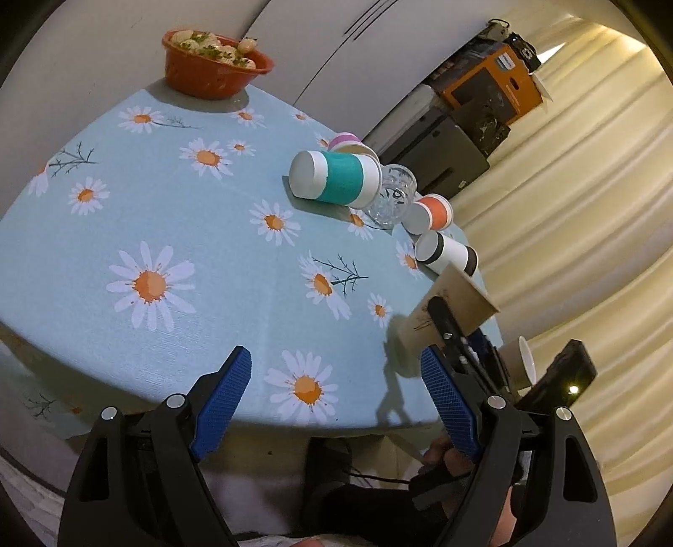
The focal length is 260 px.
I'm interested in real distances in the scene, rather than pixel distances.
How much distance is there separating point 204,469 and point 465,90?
5.843ft

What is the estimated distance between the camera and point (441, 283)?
223 millimetres

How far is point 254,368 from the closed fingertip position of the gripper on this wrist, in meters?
0.07

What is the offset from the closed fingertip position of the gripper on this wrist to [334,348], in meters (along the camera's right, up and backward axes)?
(-0.002, -0.022, -0.085)

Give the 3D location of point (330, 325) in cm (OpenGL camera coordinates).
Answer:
(-0.5, -3.9, -22.6)

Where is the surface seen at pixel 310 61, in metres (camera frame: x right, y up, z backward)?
(-0.150, 1.249, -1.076)

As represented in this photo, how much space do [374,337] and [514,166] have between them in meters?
1.32

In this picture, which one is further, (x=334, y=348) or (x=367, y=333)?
(x=367, y=333)

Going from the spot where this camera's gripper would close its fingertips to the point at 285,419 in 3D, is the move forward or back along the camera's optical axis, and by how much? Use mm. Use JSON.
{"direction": "forward", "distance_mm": 27}

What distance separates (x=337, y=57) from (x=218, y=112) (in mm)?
1309

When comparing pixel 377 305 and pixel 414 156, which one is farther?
pixel 414 156

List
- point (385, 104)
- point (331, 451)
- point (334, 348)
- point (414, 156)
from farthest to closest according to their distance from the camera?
point (385, 104)
point (414, 156)
point (331, 451)
point (334, 348)

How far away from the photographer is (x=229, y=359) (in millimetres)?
99

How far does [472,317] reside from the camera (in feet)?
0.68

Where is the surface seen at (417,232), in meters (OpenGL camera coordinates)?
(0.136, 0.082, -0.417)

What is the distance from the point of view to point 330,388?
0.633 ft

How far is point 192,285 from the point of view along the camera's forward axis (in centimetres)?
16.2

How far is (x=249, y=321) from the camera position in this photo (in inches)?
7.04

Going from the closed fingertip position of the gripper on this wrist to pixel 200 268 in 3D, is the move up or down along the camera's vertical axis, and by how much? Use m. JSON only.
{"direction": "up", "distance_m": 0.044}

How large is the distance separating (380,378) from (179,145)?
311 mm

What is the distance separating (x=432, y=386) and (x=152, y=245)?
19.7cm

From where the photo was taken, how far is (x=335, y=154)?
26.7 centimetres

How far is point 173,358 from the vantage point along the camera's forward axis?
13.2cm

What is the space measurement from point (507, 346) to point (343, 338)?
354 millimetres

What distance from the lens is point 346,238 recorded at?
30.4cm

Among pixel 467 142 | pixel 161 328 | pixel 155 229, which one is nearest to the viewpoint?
pixel 161 328
